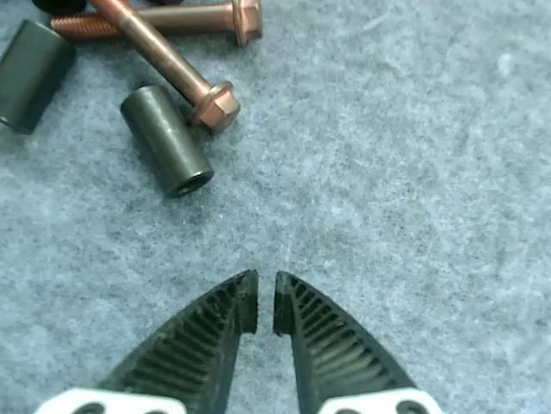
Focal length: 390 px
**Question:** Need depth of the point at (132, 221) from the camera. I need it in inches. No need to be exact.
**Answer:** That's 5 inches.

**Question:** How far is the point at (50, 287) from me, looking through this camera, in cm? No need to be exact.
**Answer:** Somewhere near 13 centimeters.

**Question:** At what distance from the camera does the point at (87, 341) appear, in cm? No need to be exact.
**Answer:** Approximately 13 centimeters.

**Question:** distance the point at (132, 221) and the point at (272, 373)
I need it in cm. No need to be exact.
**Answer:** approx 7 centimeters

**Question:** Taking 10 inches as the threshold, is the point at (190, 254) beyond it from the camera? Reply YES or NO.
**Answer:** NO

